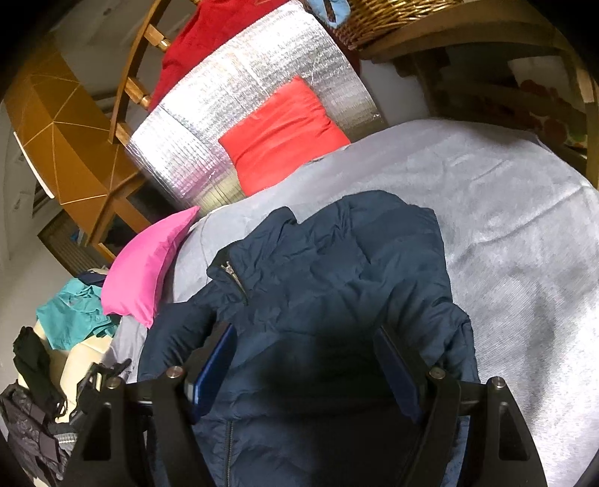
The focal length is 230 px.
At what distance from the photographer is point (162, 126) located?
2.338ft

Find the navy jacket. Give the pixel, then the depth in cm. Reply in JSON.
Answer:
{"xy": [330, 270], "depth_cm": 23.3}

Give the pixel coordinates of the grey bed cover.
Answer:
[505, 224]

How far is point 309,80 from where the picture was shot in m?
0.651

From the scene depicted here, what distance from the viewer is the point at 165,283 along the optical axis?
0.600 m

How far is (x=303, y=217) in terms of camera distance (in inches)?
16.12

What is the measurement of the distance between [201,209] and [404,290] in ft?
3.513

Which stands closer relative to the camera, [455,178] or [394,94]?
[455,178]

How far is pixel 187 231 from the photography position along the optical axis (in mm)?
652

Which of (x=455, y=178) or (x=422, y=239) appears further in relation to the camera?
(x=455, y=178)

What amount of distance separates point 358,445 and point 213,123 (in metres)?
1.023

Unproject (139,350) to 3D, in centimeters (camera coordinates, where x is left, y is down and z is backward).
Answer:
(51.6, 27.2, -54.8)

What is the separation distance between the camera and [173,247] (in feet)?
1.961

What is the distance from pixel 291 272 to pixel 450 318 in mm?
199

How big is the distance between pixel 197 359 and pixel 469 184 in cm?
33.4

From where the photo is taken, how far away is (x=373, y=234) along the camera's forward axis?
0.731 feet

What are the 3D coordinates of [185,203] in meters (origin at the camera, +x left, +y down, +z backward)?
(0.576, -0.288, -0.987)

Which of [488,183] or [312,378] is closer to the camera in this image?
[312,378]

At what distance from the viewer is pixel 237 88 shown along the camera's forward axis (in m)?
0.663
